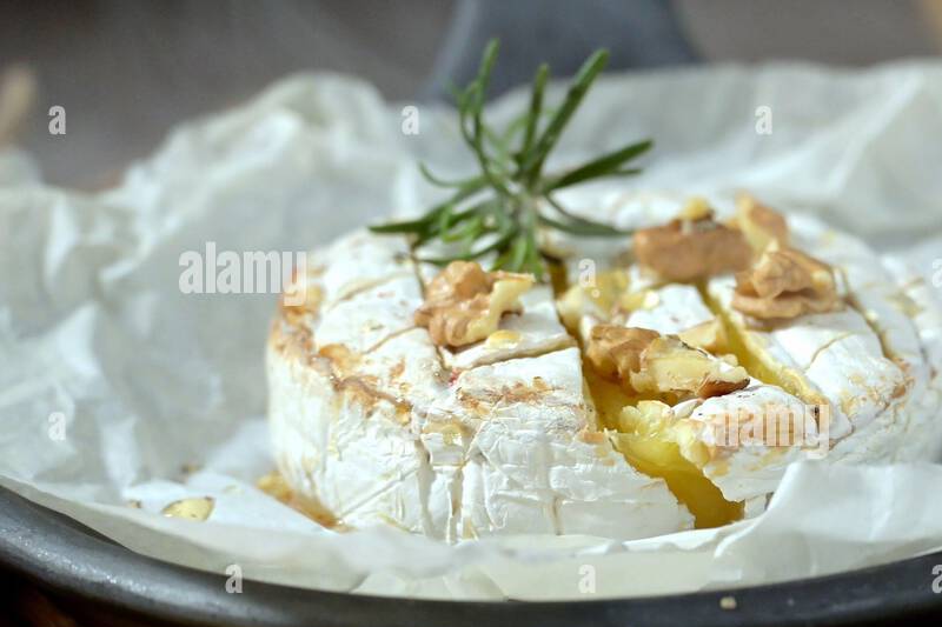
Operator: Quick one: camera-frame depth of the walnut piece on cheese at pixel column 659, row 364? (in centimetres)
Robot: approximately 36.3 cm
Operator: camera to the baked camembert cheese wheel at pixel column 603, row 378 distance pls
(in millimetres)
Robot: approximately 370 mm
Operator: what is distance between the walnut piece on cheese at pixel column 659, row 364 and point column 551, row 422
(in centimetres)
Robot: approximately 2.0 cm
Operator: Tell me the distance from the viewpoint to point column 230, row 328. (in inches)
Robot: approximately 17.5 in
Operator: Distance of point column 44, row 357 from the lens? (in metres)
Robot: approximately 0.415 m
